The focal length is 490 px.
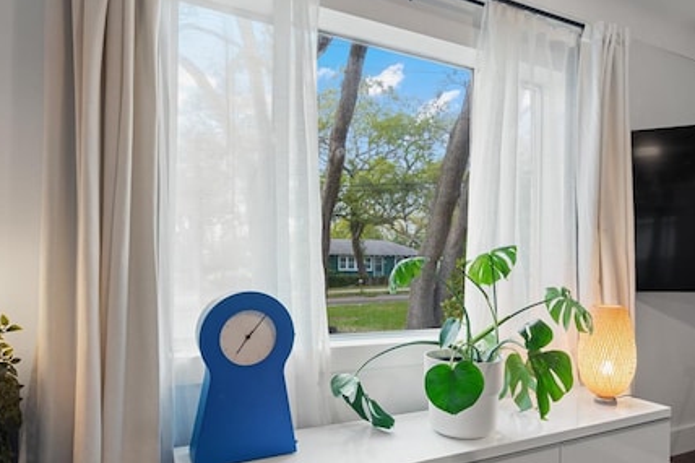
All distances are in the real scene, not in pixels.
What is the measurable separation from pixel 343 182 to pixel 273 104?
0.53 metres

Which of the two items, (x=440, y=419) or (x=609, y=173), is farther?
(x=609, y=173)

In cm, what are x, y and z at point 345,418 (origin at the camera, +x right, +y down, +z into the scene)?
(-1, 73, 186)

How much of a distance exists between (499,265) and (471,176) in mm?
566

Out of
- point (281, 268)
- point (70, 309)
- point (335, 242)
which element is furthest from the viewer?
point (335, 242)

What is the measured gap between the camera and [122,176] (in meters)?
1.48

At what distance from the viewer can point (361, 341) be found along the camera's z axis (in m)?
2.04

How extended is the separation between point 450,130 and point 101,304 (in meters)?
1.70

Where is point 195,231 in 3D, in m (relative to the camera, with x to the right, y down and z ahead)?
(-0.50, 0.01, 1.72)

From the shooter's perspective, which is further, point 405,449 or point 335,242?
point 335,242

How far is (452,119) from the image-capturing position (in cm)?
243

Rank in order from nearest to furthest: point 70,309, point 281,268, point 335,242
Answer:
point 70,309 → point 281,268 → point 335,242

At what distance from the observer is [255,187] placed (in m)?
1.76

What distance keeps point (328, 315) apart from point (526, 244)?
0.96 meters

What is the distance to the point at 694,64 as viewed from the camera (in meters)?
2.85

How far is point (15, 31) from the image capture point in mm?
1617

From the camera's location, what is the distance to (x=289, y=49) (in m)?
1.79

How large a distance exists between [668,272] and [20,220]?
278cm

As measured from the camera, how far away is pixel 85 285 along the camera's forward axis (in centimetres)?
142

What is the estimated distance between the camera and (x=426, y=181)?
7.82 feet

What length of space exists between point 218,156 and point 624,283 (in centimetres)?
194

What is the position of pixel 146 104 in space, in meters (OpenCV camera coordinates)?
(-0.58, -0.37, 1.55)

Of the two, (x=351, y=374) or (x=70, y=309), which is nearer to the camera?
(x=70, y=309)
